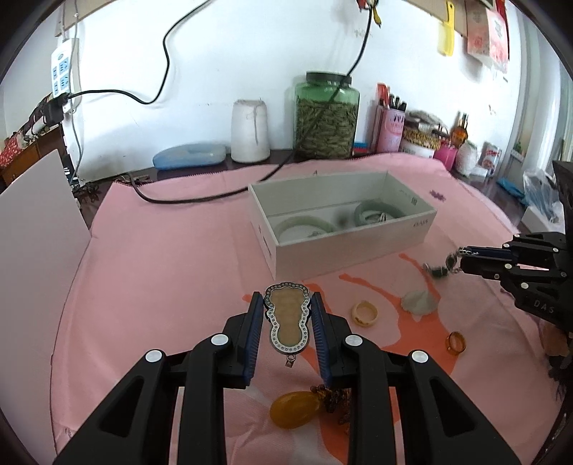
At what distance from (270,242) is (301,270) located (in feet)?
0.114

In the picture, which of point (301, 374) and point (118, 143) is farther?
point (118, 143)

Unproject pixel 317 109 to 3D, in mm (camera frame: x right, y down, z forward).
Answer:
(53, -234, 330)

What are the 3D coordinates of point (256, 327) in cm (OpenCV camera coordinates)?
(-1.4, 3.7, 9.2)

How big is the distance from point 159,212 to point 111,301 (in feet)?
0.458

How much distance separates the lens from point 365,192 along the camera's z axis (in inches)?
10.67

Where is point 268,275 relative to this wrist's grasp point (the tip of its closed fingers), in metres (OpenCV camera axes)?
(-0.016, -0.007, 0.058)

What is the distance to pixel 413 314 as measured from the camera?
0.519 ft

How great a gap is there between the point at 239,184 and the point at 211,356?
0.895 feet

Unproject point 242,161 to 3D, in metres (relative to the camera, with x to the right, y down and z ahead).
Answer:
(-0.081, -0.150, 0.379)

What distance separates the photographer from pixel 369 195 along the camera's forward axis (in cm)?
27.6

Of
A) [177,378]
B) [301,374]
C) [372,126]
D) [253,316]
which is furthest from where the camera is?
[372,126]

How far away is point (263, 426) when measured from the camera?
0.320 feet

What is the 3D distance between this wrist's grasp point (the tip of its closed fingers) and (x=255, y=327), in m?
0.042

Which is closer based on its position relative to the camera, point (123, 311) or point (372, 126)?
point (123, 311)

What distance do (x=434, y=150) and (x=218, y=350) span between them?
543mm

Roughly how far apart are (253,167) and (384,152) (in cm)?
29.4

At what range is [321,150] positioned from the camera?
382mm

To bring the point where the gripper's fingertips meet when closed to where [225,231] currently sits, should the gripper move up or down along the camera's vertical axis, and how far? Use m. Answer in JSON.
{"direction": "up", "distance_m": 0.047}

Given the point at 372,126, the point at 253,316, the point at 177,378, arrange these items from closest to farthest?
the point at 177,378 < the point at 253,316 < the point at 372,126

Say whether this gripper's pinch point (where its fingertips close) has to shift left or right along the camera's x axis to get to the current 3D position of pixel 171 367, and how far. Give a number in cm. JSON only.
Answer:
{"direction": "left", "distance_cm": 4.4}

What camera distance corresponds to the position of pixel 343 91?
1.010ft

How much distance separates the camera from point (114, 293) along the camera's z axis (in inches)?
6.25

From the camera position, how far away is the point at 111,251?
0.647ft

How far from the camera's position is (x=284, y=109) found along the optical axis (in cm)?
38.7

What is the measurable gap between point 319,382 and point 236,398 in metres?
0.054

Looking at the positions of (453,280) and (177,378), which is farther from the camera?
(453,280)
